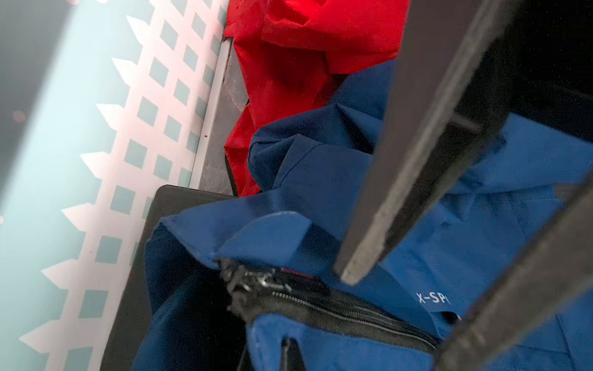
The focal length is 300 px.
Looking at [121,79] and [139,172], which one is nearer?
[121,79]

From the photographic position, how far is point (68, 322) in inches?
12.44

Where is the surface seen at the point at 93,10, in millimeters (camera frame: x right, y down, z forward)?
(-237, -191, 333)

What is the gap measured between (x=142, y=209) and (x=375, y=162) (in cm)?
40.6

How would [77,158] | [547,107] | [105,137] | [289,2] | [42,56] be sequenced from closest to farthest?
[547,107], [289,2], [42,56], [77,158], [105,137]

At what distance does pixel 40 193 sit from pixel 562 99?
0.389 meters

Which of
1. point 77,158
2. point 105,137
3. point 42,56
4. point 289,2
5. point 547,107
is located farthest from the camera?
point 105,137

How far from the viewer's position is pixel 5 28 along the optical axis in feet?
0.841

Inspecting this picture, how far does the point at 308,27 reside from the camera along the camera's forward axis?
0.260 m

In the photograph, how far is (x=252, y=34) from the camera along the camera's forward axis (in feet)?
0.988

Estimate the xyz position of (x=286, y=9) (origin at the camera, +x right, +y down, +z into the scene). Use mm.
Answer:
(-10, -141, 260)

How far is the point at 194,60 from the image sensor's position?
1.613ft

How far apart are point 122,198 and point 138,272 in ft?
0.297

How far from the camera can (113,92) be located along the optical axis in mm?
359

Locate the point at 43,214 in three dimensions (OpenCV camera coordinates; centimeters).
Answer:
(-26.1, 2.8, 29.0)

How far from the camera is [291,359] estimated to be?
8.2cm

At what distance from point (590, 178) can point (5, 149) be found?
14.99 inches

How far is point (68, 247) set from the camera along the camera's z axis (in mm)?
314

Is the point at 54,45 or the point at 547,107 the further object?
the point at 54,45

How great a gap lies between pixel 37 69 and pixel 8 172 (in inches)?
3.92

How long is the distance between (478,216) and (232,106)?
13.92 inches

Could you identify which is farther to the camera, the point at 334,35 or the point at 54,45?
the point at 54,45

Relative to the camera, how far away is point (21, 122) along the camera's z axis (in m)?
0.270
